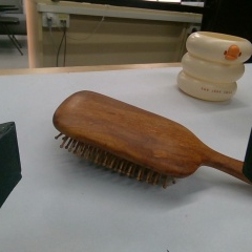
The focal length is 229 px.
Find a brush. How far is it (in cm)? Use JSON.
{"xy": [126, 139], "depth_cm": 18.2}
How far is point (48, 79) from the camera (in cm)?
40.2
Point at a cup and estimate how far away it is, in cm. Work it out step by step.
Location: (214, 65)
Edges: (182, 58), (243, 73)
Apparent span = √((243 - 182)² + (73 - 58)²) = 63 px
Real span ≈ 10.0 cm
Depth = focal length × real span / apparent span = 229 × 10.0 / 63 = 36.3 cm
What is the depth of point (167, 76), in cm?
49.1
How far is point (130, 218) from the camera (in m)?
0.169
